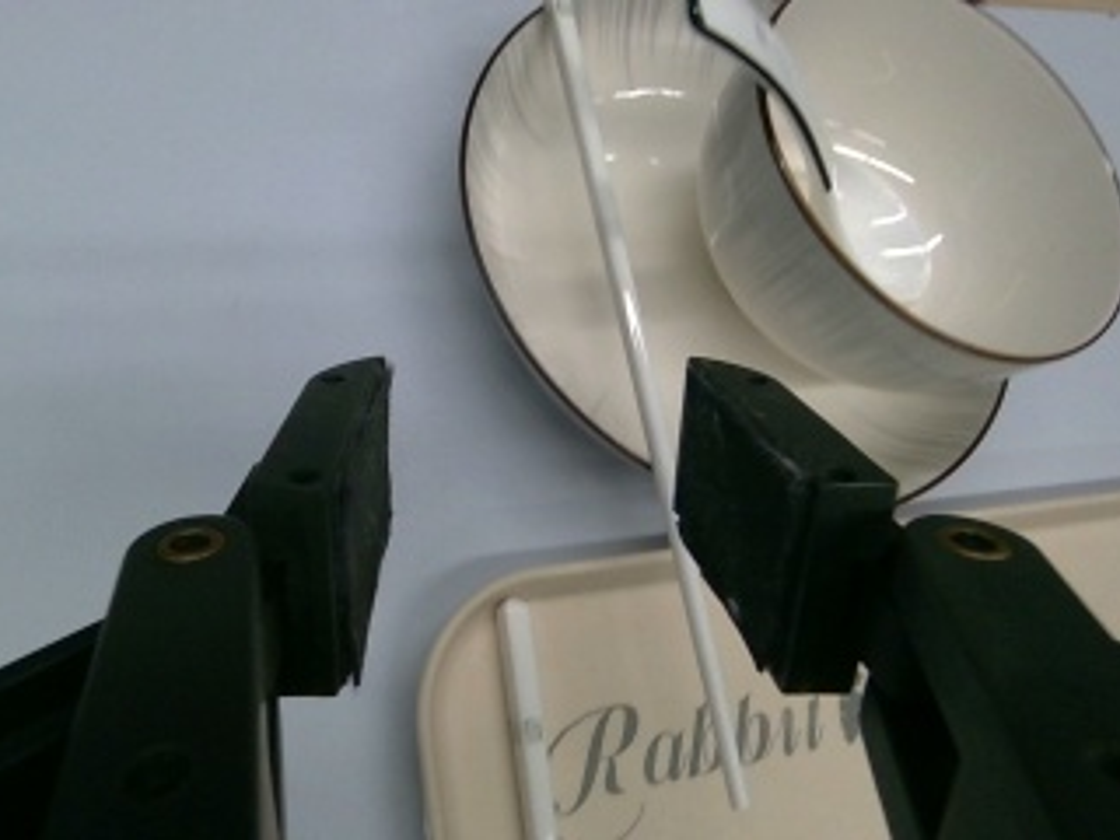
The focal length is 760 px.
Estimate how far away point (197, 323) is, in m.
0.201
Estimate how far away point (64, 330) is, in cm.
18.9
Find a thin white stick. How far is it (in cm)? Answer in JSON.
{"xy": [729, 761], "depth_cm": 19.5}
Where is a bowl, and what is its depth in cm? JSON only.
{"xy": [925, 278], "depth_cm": 23.0}
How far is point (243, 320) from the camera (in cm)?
20.5
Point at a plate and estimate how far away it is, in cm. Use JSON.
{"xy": [659, 68], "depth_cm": 25.9}
